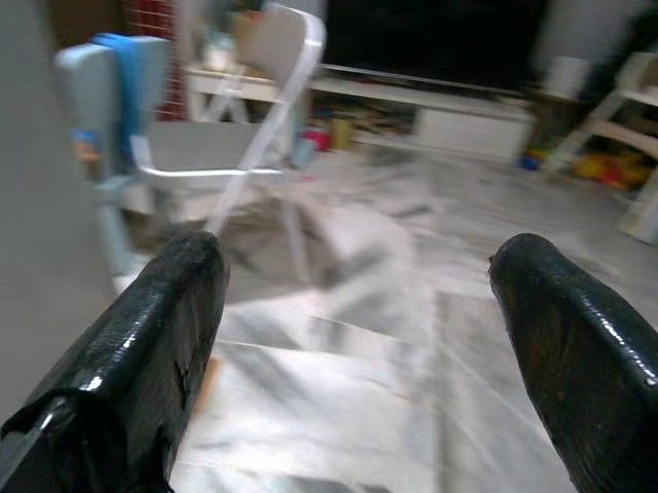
point x=589, y=285 or point x=217, y=317 farther away: point x=217, y=317
true distance point x=306, y=369 to point x=217, y=317: 95 cm
point x=413, y=392 / point x=324, y=438 distance: 24 cm
point x=511, y=261 depth (from camera): 9 cm
